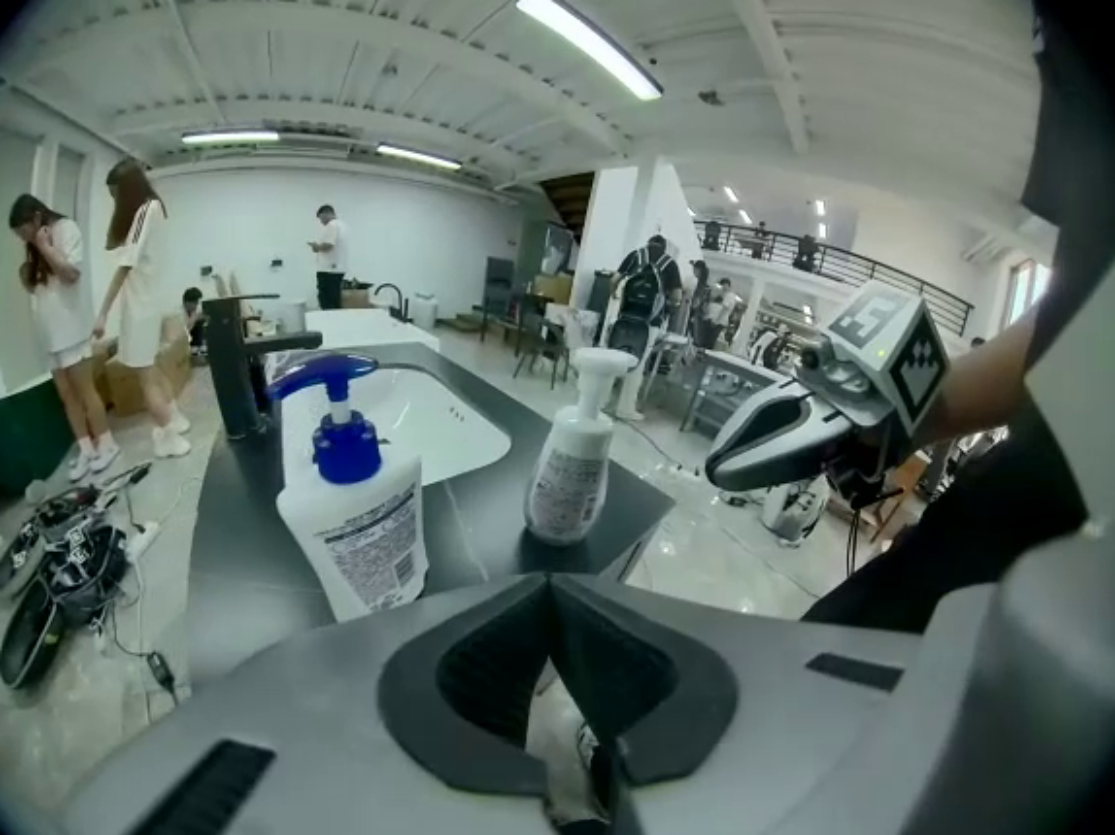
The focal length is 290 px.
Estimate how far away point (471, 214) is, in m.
4.559
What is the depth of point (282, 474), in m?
0.263
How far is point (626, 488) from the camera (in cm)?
35.9
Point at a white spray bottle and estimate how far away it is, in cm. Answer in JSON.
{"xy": [574, 465], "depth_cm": 22.8}
